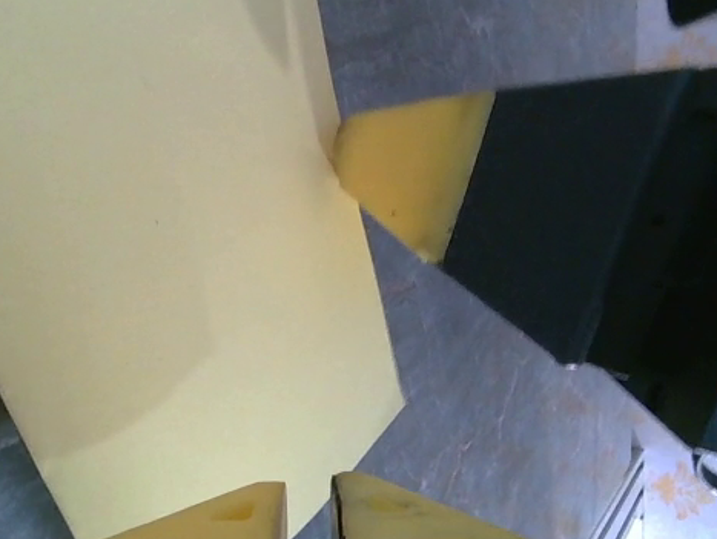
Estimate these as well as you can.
How far is the spot at pixel (582, 218) from where the picture was taken? Answer in m. Leave out the unit.
Answer:
0.121
In this picture, how far from the camera is the spot at pixel (406, 269)? Answer in m. Leave out the unit.
Answer:
0.229
From where this photo was taken, how far away is the spot at pixel (679, 378)? Answer in m. Leave out the unit.
Answer:
0.121
Could you estimate how far the spot at pixel (699, 185) is from the camera? Answer in m. Leave out the unit.
Answer:
0.127
Now find how far the spot at pixel (406, 269) is from the spot at pixel (699, 185). Answer in m. Leave out the unit.
Answer:
0.115
please estimate depth for the spot at pixel (590, 85)
Answer in m. Leave out the unit.
Answer:
0.117
From this vantage point, how far off is the spot at pixel (711, 109)? Answer in m. Leave out the unit.
Answer:
0.121
Report the depth value at the spot at pixel (172, 45). Answer in m. Leave out the unit.
Answer:
0.129
